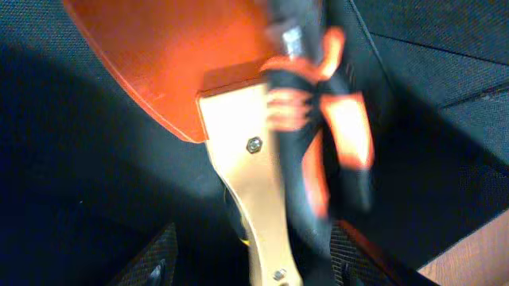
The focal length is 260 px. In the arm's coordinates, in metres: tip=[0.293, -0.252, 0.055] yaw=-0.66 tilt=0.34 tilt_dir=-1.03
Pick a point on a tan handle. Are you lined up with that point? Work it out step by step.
Tan handle: at (258, 183)
Going straight down, the gripper lands at: (236, 191)
Offset right in the picture ≈ 0.012 m
Offset up in the picture ≈ 0.001 m
Picture right, in the arm's axes = (cos(yaw), sin(yaw)) = (cos(-0.66), sin(-0.66)) = (0.790, -0.613)
Picture up, in the arm's axes = (-sin(yaw), cos(yaw)) = (0.613, 0.790)
Move = offset right × picture right + offset up × picture up = 0.012 × (0.790, -0.613) + 0.001 × (0.613, 0.790) = (0.010, -0.007) m
Goal = tip + move = (0.293, -0.252) + (0.010, -0.007) = (0.303, -0.259) m
Length of the move = √(0.010² + (-0.007)²) = 0.012 m
Lined up (within 0.02 m)? 0.012 < 0.02, so yes
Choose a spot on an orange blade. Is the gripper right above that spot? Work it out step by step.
Orange blade: at (184, 56)
Going straight down, the gripper lands at: (236, 191)
Offset right in the picture ≈ -0.012 m
Offset up in the picture ≈ 0.055 m
Picture right, in the arm's axes = (cos(yaw), sin(yaw)) = (cos(-0.66), sin(-0.66)) = (0.790, -0.613)
Picture up, in the arm's axes = (-sin(yaw), cos(yaw)) = (0.613, 0.790)
Move = offset right × picture right + offset up × picture up = -0.012 × (0.790, -0.613) + 0.055 × (0.613, 0.790) = (0.024, 0.051) m
Goal = tip + move = (0.293, -0.252) + (0.024, 0.051) = (0.317, -0.201) m
Length of the move = √(0.024² + 0.051²) = 0.056 m
Lined up (within 0.02 m)? 0.056 ≥ 0.02, so no
